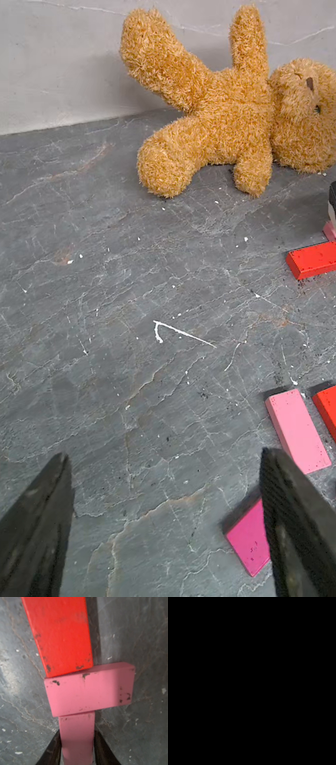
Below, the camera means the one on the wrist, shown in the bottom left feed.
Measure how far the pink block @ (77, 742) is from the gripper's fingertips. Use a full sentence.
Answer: From the fingertips, the distance to the pink block @ (77, 742) comes to 1.7 cm.
